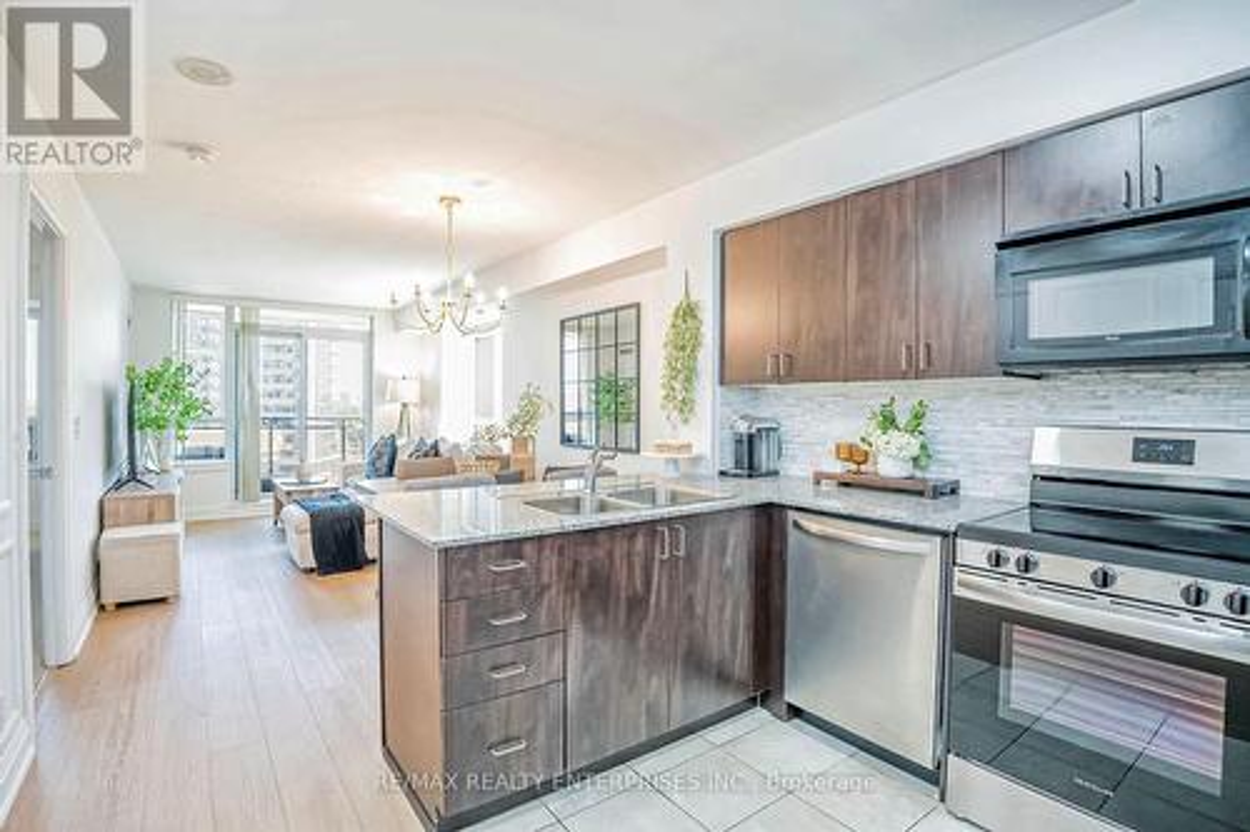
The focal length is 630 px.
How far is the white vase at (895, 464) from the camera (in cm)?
277.3
